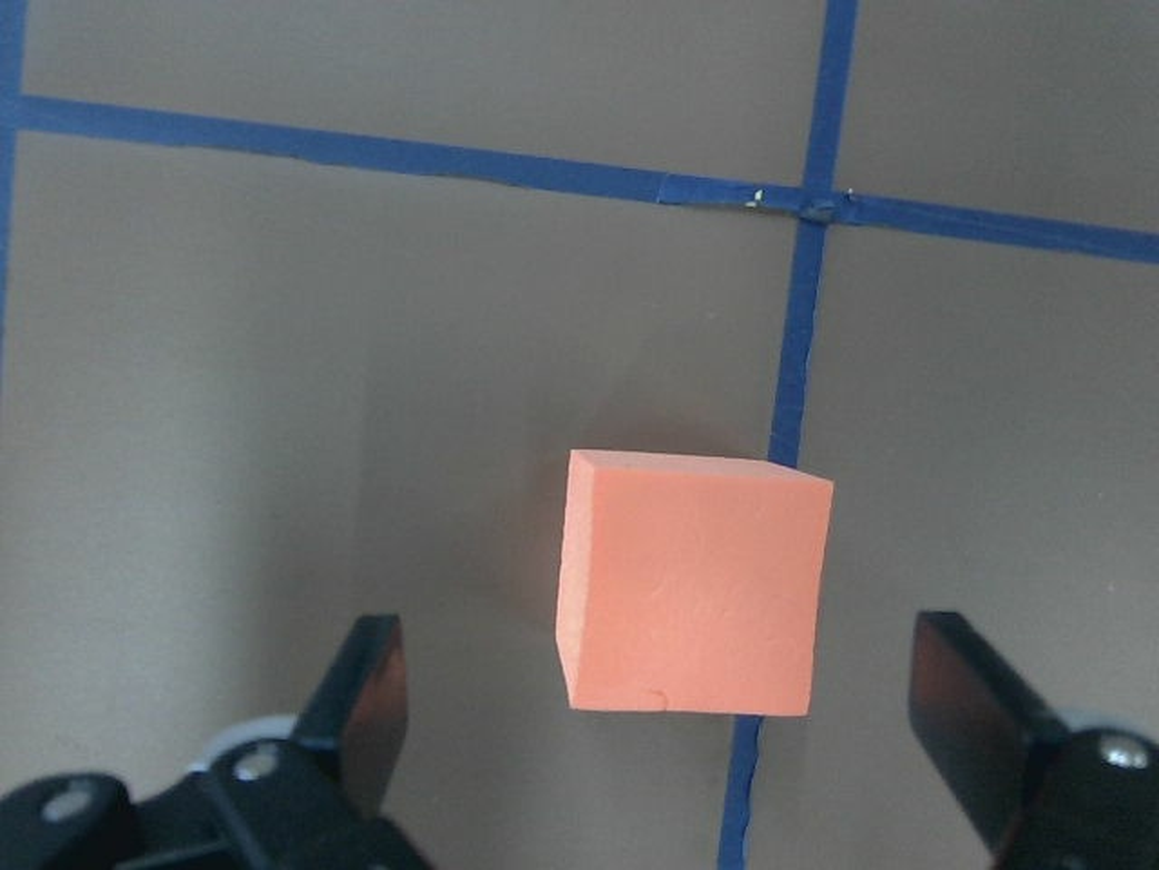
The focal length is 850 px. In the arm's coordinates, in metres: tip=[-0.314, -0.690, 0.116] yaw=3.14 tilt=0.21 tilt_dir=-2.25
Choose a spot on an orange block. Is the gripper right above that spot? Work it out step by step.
Orange block: pixel (690, 571)
Going straight down, the gripper lands at: (618, 581)
Gap right in the image ≈ 0.018 m
Gap up in the image ≈ 0.002 m
Image right, in the arm's axes = (cos(yaw), sin(yaw)) = (cos(3.14), sin(3.14)) = (-1.000, 0.002)
Image up, in the arm's axes = (-sin(yaw), cos(yaw)) = (-0.002, -1.000)
Move = gap right × image right + gap up × image up = 0.018 × (-1.000, 0.002) + 0.002 × (-0.002, -1.000) = (-0.018, -0.002) m
New position = tip + move = (-0.314, -0.690) + (-0.018, -0.002) = (-0.332, -0.692) m
Length of the move = √((-0.018)² + (-0.002)²) = 0.018 m
Lined up (within 0.02 m)? 0.018 < 0.02, so yes
